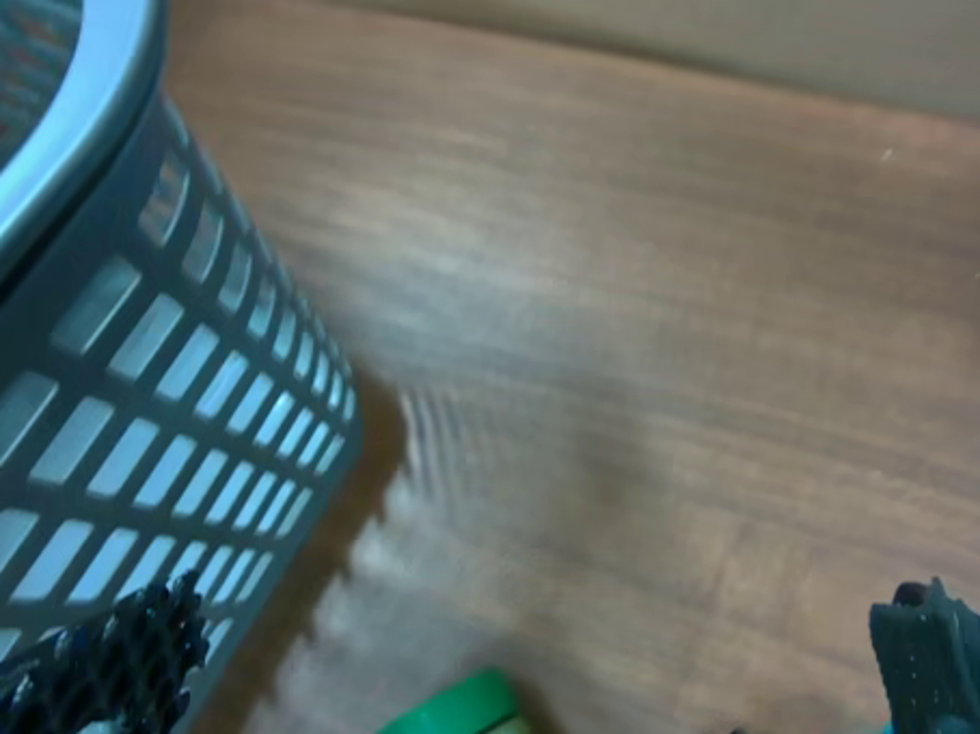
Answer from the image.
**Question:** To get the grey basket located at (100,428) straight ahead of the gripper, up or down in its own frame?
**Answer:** In gripper coordinates, pointing straight at the grey basket located at (100,428) requires the gripper to move down.

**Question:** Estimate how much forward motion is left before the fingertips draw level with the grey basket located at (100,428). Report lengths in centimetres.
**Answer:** In the gripper's forward direction, the gap from the tips to the grey basket located at (100,428) measures 10.8 centimetres.

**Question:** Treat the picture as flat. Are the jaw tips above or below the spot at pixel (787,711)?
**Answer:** In the picture, the jaw tips are above the spot at pixel (787,711).

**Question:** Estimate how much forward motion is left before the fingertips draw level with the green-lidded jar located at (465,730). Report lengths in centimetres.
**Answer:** In the gripper's forward direction, the gap from the tips to the green-lidded jar located at (465,730) measures 12.8 centimetres.

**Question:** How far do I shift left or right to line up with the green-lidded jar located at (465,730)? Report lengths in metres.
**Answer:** The off-center distance of the green-lidded jar located at (465,730) from the gripper centerline is 0.029 metres to the left.

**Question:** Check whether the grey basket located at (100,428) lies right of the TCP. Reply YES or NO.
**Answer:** NO.

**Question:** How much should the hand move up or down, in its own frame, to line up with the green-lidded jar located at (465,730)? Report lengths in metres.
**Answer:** The up/down move of the end effector in its own frame that lines it up with the green-lidded jar located at (465,730) is 0.191 metres down.

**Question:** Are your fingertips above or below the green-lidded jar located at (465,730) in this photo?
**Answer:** The fingertips appear above the green-lidded jar located at (465,730) in the photo.

